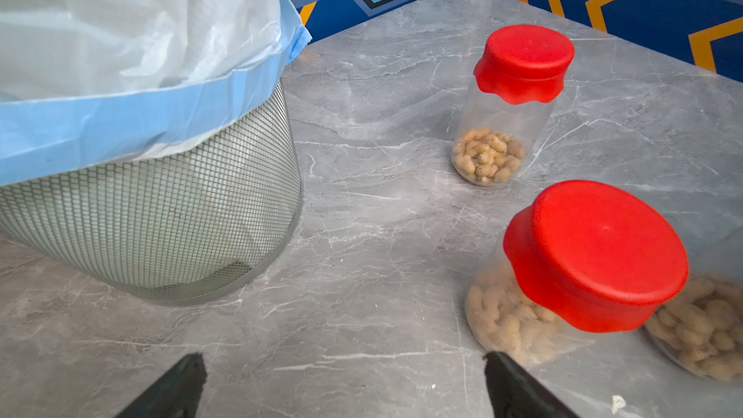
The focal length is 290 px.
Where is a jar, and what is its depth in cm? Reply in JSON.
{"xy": [529, 54], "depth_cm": 23.1}
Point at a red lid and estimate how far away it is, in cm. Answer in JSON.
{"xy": [596, 251], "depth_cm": 14.0}
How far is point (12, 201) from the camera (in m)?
0.134
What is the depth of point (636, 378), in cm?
21.6
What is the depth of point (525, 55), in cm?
23.0
